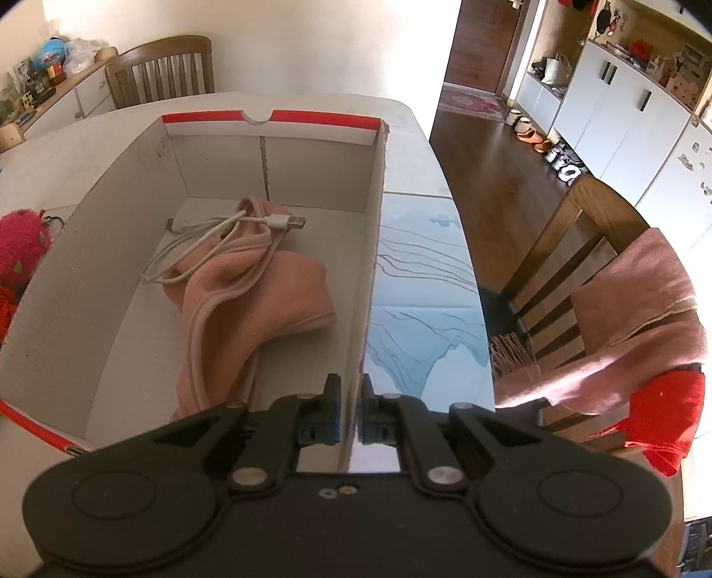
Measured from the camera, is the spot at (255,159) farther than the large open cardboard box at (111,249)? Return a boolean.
true
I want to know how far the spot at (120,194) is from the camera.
19.2 cm
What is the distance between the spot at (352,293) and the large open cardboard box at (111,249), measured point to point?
20.3 cm
